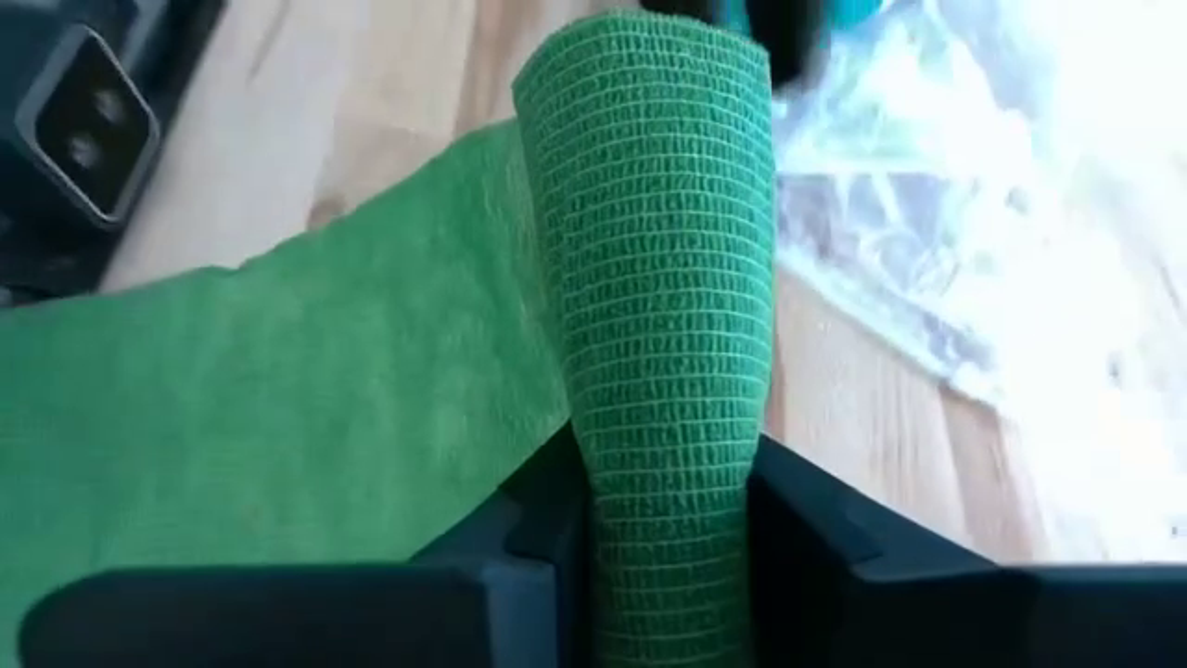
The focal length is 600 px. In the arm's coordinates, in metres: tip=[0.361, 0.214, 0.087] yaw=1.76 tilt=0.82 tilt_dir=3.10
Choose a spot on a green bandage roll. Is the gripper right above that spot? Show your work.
Green bandage roll: pixel (653, 279)
Going straight down, the gripper lands at: (661, 437)
Error right in the picture ≈ -0.012 m
Error up in the picture ≈ 0.010 m
Picture right, in the arm's axes = (cos(yaw), sin(yaw)) = (cos(1.76), sin(1.76)) = (-0.188, 0.982)
Picture up, in the arm's axes = (-sin(yaw), cos(yaw)) = (-0.982, -0.188)
Move = error right × picture right + error up × picture up = -0.012 × (-0.188, 0.982) + 0.010 × (-0.982, -0.188) = (-0.008, -0.014) m
Target = tip + move = (0.361, 0.214) + (-0.008, -0.014) = (0.353, 0.200) m
Distance to move = √((-0.008)² + (-0.014)²) = 0.016 m
Lined up (within 0.02 m)? 0.016 < 0.02, so yes
